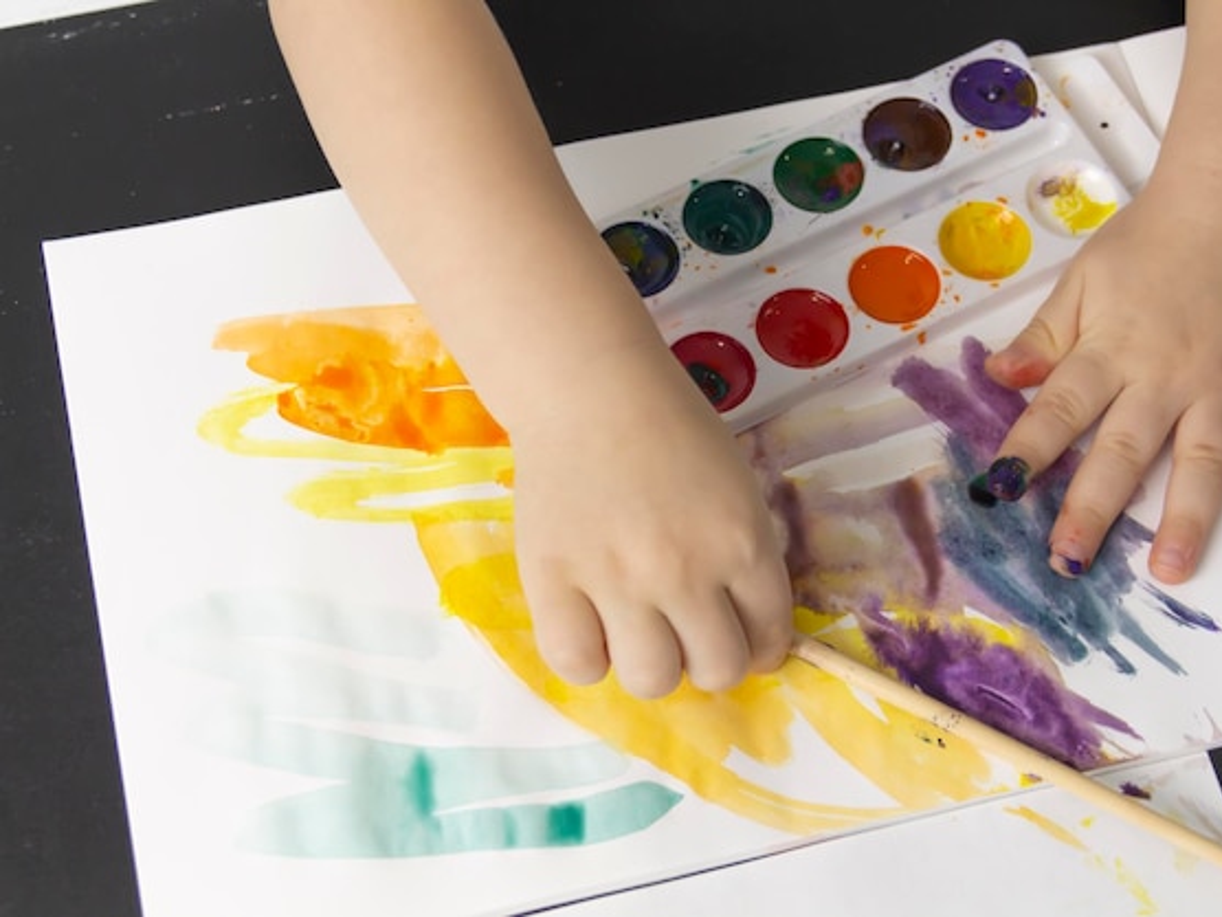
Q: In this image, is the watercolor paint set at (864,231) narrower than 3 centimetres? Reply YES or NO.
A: NO
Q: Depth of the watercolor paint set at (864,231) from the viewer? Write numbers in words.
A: fifty-seven centimetres
